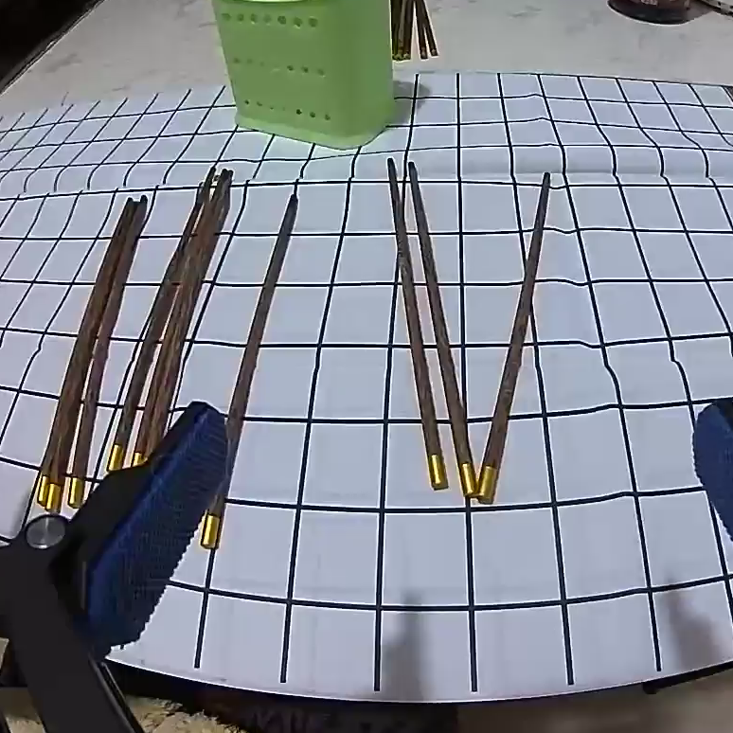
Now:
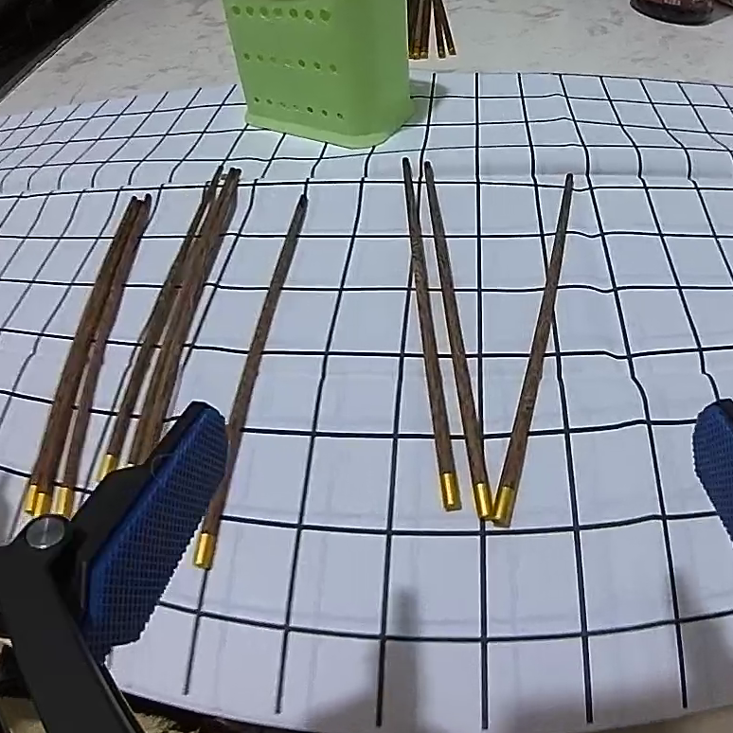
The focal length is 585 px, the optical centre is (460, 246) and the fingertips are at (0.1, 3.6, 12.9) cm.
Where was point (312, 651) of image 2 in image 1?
[313, 622]
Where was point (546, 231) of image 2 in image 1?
[525, 228]
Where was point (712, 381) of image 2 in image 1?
[681, 368]
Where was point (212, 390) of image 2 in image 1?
[212, 383]
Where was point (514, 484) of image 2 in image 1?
[496, 464]
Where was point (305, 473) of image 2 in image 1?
[302, 457]
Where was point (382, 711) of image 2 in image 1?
[379, 677]
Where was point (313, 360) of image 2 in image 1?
[307, 352]
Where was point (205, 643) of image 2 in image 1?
[214, 618]
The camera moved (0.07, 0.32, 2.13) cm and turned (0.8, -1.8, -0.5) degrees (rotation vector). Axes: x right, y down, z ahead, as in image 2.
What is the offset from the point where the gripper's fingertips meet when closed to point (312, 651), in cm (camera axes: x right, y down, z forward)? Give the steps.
In image 1: (313, 622)
Lens distortion: too large to triangulate
Depth by eye ≈ 18.7 cm
Right of the camera ≈ -5.9 cm
Down from the camera ≈ 16.2 cm
Offset = (right, down, depth) - fingertips = (-5.9, 16.2, 18.7) - (0.1, 3.6, 12.9) = (-6.0, 12.6, 5.8) cm
Is that point where the fingertips would close? no
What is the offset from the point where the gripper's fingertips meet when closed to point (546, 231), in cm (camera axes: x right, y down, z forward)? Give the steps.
In image 1: (525, 228)
Lens distortion: small
Without the rotation = (525, 228) rotated by (-0.8, 1.8, 0.5) degrees = (544, 237)
Disparity in y = 237 - 231 = 6 px, too small to triangulate
Depth by eye ≈ 36.7 cm
Right of the camera = (x - centre x) × depth / focal length = (546 - 460) × 36.7 / 585 = 5.4 cm
Down from the camera = (y - centre y) × depth / focal length = (231 - 246) × 36.7 / 585 = -0.9 cm
Offset = (right, down, depth) - fingertips = (5.4, -0.9, 36.7) - (0.1, 3.6, 12.9) = (5.3, -4.5, 23.8) cm
Is that point where the fingertips would close? no
